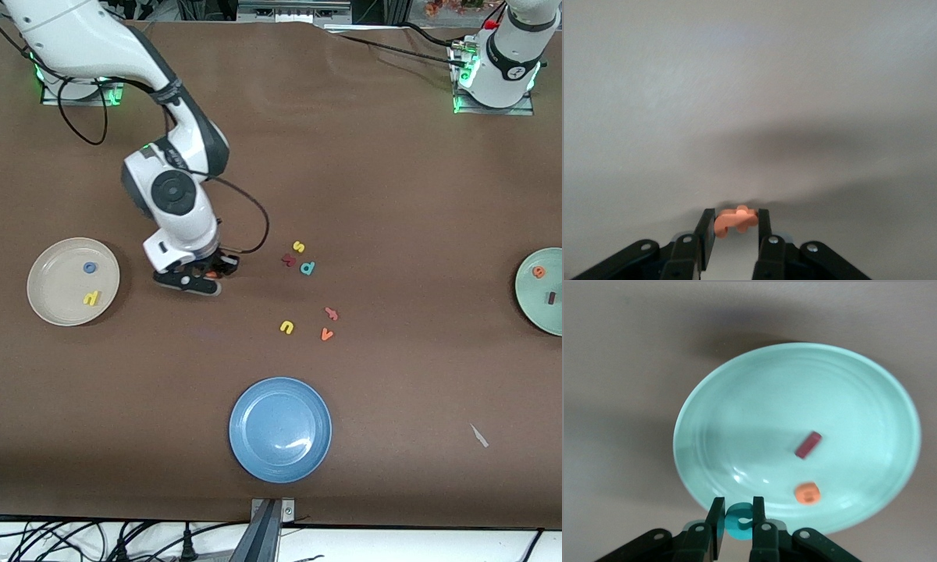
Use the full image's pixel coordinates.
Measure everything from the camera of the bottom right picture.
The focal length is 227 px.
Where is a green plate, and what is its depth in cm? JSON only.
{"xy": [768, 411], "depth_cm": 18.8}
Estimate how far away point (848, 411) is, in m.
0.183
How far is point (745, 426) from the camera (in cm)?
19.6
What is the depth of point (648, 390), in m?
0.191
